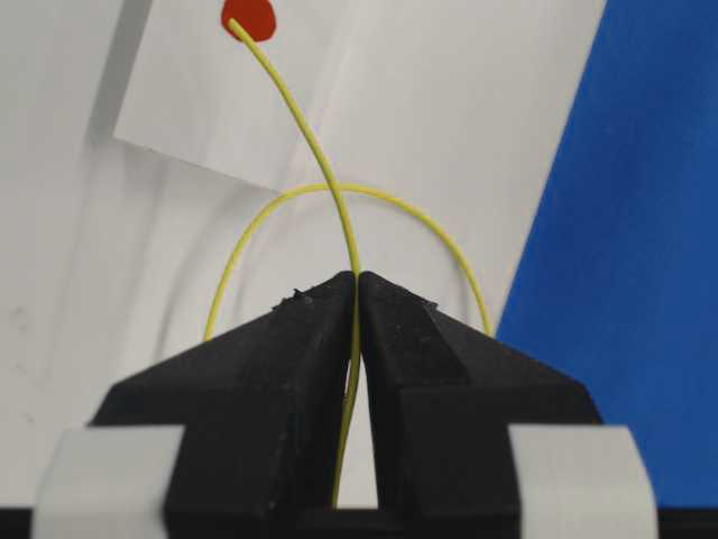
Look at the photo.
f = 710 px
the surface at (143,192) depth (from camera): 23.7 centimetres
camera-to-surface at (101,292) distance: 23.9 centimetres
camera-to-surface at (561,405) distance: 7.4 centimetres
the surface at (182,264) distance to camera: 24.0 centimetres
